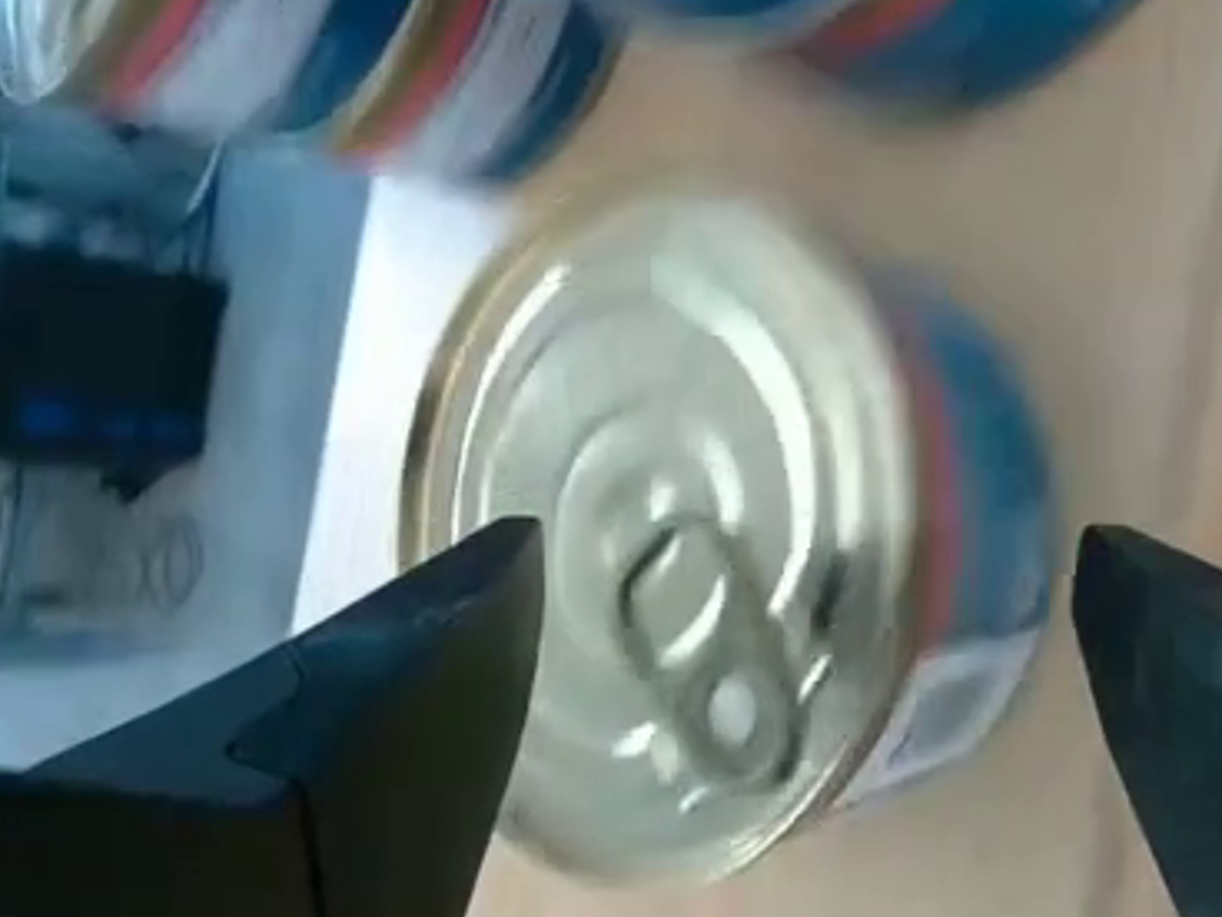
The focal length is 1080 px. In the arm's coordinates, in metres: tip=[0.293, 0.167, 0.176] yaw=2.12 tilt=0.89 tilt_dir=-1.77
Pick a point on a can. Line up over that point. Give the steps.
Can: pixel (891, 539)
Spot straight below the gripper: (812, 571)
Offset right in the image ≈ 0.009 m
Offset up in the image ≈ 0.003 m
Image right, in the arm's axes = (cos(yaw), sin(yaw)) = (cos(2.12), sin(2.12)) = (-0.522, 0.853)
Image up, in the arm's axes = (-sin(yaw), cos(yaw)) = (-0.853, -0.522)
Move = offset right × image right + offset up × image up = 0.009 × (-0.522, 0.853) + 0.003 × (-0.853, -0.522) = (-0.007, 0.006) m
Target = tip + move = (0.293, 0.167) + (-0.007, 0.006) = (0.286, 0.173) m
Distance to move = √((-0.007)² + 0.006²) = 0.009 m
Lined up before the move (within 0.02 m)? 0.009 < 0.02, so yes
